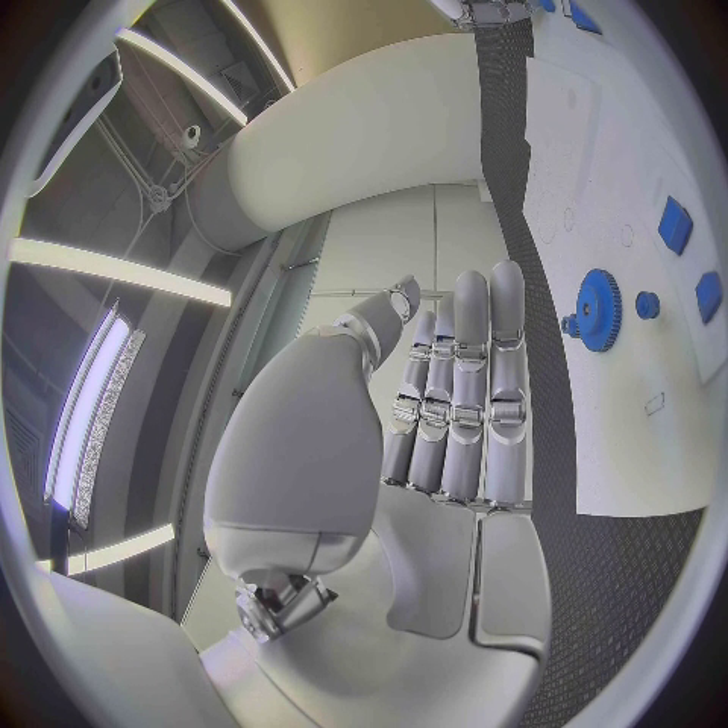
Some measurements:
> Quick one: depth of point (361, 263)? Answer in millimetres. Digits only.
1324
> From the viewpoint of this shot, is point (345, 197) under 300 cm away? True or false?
true
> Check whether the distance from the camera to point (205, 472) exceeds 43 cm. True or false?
true
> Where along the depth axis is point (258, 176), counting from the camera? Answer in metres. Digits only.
1.02
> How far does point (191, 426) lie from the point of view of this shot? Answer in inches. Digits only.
39
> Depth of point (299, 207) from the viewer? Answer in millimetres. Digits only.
1283
